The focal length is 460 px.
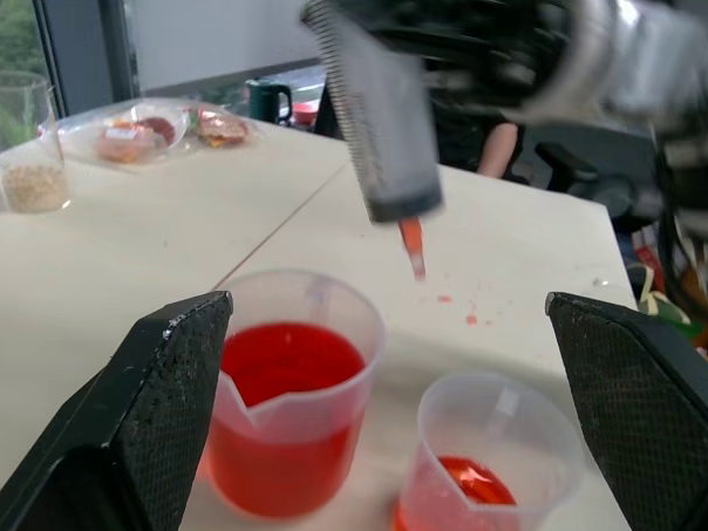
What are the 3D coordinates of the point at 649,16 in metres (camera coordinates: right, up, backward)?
(0.138, 0.117, -0.219)

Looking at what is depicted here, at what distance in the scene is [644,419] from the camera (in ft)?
0.230

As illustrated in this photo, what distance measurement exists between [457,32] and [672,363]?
0.157 meters

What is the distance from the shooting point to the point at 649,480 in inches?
2.70

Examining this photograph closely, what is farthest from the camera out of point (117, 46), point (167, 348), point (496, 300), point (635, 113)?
point (117, 46)

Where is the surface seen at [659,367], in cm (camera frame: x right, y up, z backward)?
(4.5, -1.5, -6.8)

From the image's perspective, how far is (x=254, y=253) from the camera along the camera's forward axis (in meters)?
0.458

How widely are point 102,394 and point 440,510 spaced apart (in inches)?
7.28

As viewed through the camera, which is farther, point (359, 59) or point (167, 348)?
point (359, 59)

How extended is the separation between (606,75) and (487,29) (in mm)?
72

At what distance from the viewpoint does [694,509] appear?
6.2cm

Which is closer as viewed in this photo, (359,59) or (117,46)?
(359,59)

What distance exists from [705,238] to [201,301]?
298mm

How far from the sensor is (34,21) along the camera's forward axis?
3.067 feet

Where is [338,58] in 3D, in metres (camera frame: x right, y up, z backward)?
(-0.006, 0.083, -0.185)

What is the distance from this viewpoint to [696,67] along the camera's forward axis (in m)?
0.229

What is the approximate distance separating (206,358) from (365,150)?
0.141 metres

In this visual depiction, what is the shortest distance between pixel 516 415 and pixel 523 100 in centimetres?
15.7

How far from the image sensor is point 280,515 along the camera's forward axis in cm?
24.2

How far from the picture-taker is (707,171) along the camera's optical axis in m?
0.253

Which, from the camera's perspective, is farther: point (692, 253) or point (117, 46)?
point (117, 46)

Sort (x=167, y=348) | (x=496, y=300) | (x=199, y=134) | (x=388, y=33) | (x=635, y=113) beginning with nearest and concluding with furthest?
(x=167, y=348), (x=388, y=33), (x=635, y=113), (x=496, y=300), (x=199, y=134)

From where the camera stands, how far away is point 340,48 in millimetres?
182
